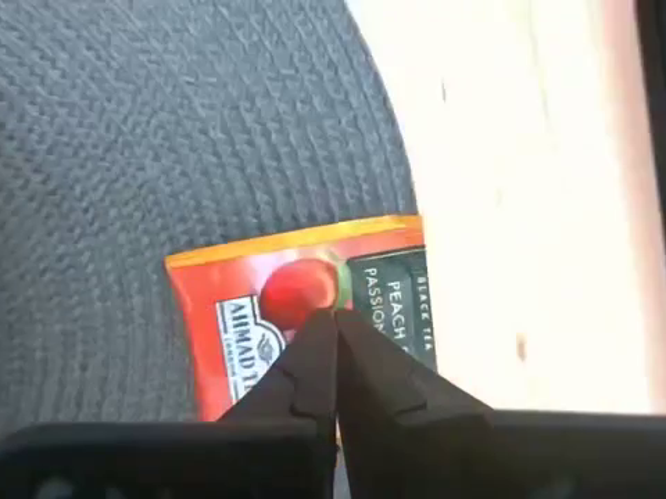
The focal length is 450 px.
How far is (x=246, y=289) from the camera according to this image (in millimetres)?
122

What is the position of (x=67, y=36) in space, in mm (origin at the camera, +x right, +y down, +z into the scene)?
(-70, -56, 112)

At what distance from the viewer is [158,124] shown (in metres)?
0.120

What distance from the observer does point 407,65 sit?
0.139 m

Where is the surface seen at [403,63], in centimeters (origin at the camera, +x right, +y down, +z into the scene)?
(2.1, -5.6, 13.8)

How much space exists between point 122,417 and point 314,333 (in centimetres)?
7.1

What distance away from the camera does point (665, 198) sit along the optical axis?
168 millimetres

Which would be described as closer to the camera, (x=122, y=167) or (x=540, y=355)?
(x=122, y=167)

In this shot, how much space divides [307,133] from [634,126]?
0.377ft

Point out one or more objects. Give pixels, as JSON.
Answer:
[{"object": "sachet", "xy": [297, 320]}]

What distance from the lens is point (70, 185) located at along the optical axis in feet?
0.374

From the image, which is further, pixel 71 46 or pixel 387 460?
pixel 71 46

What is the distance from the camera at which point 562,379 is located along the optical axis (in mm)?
162

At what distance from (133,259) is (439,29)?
114 millimetres

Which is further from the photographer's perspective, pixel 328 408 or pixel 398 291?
pixel 398 291

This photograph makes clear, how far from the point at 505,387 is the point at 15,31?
18.0cm

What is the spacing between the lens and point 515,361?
0.156m

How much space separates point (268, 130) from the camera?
12.7cm
